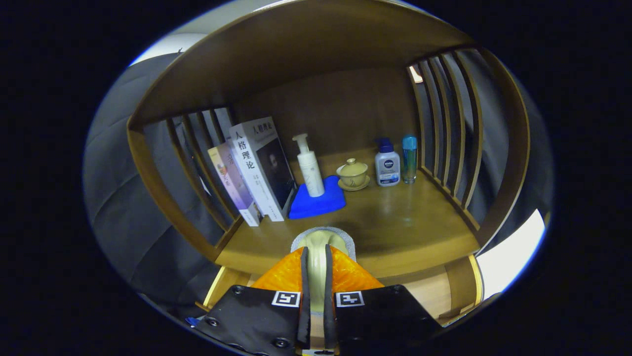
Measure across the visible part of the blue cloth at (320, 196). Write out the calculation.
True size ~ 13.0 cm
Edges: (291, 205), (342, 190)
Size in the image = sqrt((342 - 291)**2 + (205 - 190)**2) = 53 px
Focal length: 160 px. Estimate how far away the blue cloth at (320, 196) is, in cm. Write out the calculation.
Distance = focal length * true size / size in the image = 160 * 13.0 / 53 = 39.2 cm
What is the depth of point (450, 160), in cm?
26.1
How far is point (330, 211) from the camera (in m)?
0.363
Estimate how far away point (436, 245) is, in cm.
20.0
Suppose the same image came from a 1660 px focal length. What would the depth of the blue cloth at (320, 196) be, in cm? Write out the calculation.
Distance = focal length * true size / size in the image = 1660 * 13.0 / 53 = 407.2 cm
